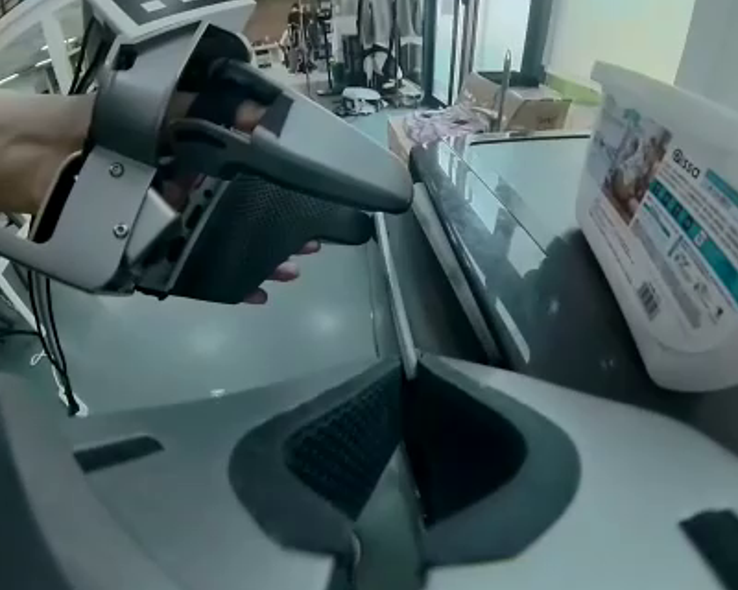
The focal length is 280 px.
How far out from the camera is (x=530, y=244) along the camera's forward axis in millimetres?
142

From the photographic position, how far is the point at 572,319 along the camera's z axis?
0.111m

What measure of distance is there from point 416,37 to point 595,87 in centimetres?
214.8

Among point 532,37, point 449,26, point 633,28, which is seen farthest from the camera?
point 449,26

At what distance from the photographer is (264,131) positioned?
0.293ft

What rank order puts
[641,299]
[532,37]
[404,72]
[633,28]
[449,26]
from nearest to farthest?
[641,299]
[633,28]
[532,37]
[449,26]
[404,72]

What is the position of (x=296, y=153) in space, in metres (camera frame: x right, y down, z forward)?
(-0.028, -0.050, 0.093)

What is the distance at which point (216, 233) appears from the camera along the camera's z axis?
0.137 m

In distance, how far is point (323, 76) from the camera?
335.6 cm

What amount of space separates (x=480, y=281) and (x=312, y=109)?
11.3cm

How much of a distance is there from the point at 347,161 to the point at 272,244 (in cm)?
7.1

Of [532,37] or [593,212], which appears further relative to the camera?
[532,37]

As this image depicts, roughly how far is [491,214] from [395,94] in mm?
3083

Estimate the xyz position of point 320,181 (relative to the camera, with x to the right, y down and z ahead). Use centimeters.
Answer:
(-2.0, -4.3, 10.2)

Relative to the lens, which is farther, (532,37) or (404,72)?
(404,72)

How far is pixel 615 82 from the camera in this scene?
69 mm

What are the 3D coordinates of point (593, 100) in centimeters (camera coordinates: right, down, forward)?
(105.1, -86.6, 83.1)

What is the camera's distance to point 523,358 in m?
0.109

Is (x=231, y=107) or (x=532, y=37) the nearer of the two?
(x=231, y=107)

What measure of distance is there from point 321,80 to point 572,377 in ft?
15.085

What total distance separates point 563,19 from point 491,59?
70.3 centimetres

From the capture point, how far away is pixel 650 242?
0.236 ft

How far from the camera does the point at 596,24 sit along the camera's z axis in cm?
58.4
